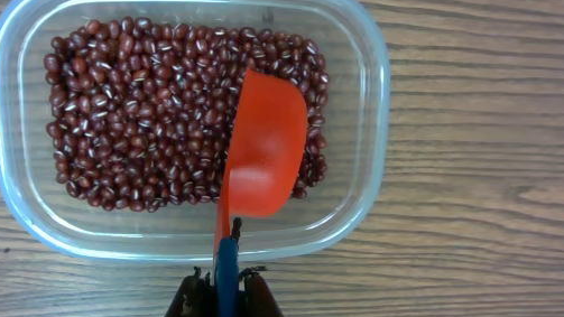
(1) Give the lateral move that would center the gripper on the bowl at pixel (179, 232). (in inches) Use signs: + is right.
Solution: -1.4
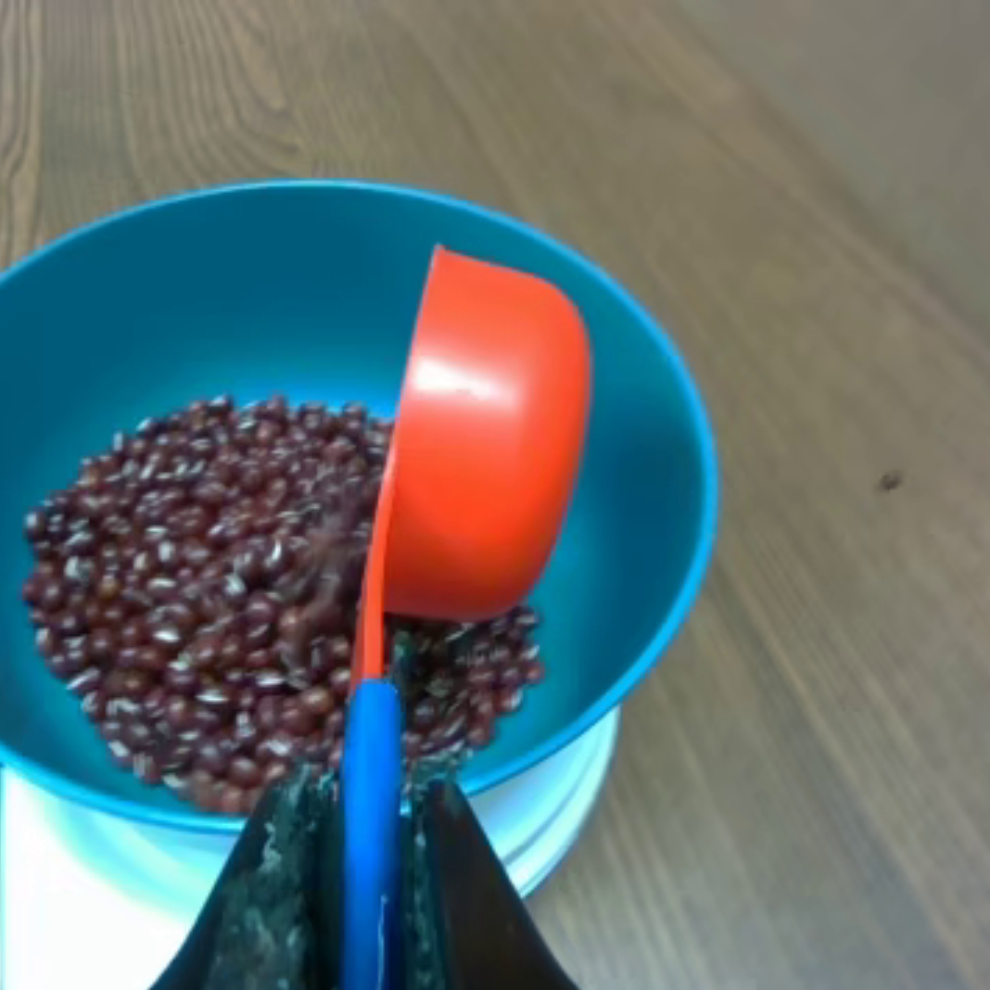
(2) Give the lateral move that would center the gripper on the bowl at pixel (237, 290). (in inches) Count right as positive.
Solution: -1.7
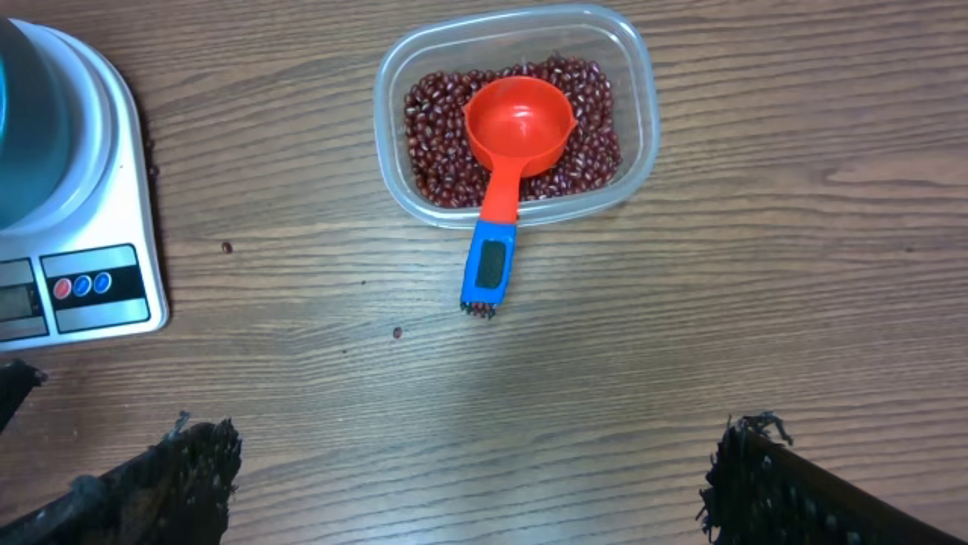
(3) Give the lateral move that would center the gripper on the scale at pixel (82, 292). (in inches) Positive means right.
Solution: -11.0
